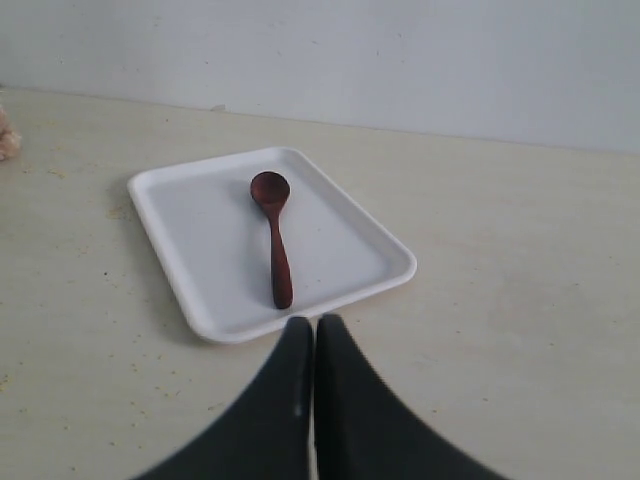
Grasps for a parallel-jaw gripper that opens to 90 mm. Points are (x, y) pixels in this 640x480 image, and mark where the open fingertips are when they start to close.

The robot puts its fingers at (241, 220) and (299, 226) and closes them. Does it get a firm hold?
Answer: Yes

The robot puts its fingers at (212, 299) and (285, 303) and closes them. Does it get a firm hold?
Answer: No

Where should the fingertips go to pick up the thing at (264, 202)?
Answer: [[258, 236], [291, 236]]

